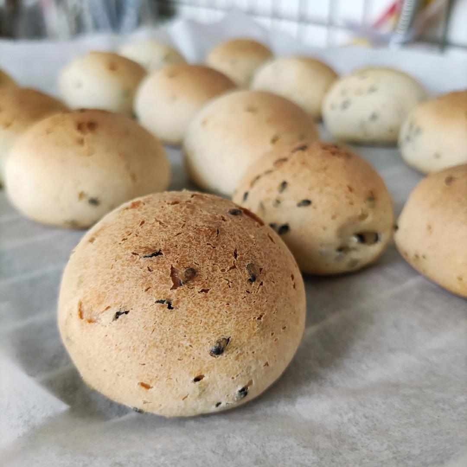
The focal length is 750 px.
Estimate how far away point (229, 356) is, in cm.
14.7
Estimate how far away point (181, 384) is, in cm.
14.5
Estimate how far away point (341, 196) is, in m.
0.190
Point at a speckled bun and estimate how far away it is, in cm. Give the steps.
Position in the image: (181, 305)
Edge pixels: (58, 305), (303, 303)
Apparent size = sqrt((303 - 58)**2 + (305 - 303)**2) = 245 px
True size ~ 4.9 cm
Depth = focal length * true size / apparent size = 750 * 4.9 / 245 = 15.0 cm
